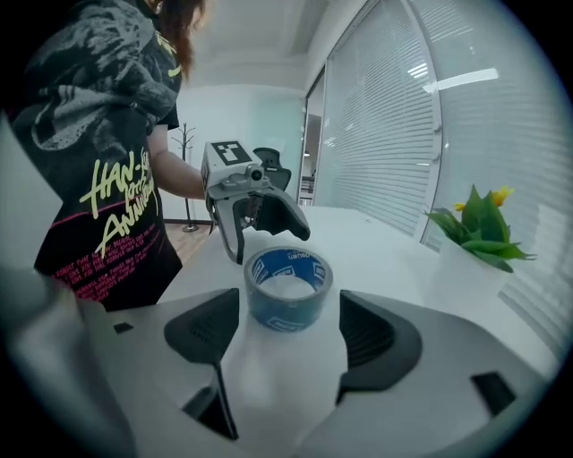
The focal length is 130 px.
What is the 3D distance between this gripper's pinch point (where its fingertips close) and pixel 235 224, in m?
0.09

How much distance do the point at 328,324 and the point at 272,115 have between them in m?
2.43

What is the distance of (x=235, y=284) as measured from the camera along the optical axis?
0.528ft

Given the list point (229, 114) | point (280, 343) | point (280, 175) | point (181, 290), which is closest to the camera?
point (280, 343)

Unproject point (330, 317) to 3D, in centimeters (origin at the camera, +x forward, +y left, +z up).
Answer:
(12.5, -4.6, -9.7)

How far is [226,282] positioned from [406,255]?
368 millimetres

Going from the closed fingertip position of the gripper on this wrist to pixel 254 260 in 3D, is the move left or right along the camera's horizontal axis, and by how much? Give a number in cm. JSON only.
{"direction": "left", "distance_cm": 2.8}

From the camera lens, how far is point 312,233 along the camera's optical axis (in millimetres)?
335

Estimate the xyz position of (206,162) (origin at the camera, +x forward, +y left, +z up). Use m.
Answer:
(0.166, 0.116, 0.092)

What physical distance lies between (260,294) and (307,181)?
2.26 metres

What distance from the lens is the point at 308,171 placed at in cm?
206.8

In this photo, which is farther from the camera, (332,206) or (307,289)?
(332,206)

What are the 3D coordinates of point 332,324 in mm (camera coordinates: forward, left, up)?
(116, -46, -100)

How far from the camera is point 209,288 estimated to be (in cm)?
15.1

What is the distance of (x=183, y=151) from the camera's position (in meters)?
1.55

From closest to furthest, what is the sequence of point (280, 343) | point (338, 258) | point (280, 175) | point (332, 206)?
point (280, 343) → point (338, 258) → point (332, 206) → point (280, 175)

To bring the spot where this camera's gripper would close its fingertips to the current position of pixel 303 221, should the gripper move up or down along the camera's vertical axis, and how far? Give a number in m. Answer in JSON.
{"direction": "up", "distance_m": 0.061}

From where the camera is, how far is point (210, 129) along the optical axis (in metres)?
1.69

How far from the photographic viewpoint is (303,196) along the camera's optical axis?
2.28m

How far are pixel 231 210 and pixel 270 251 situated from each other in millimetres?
75

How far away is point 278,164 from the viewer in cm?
123.3

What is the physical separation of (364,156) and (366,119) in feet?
0.74

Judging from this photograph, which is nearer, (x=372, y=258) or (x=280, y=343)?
(x=280, y=343)

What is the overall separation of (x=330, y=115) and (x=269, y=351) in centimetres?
143.4

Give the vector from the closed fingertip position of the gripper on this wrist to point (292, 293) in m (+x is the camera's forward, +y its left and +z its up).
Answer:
(0.047, -0.013, -0.029)

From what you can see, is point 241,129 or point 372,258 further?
point 241,129

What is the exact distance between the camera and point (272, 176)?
1.16 metres
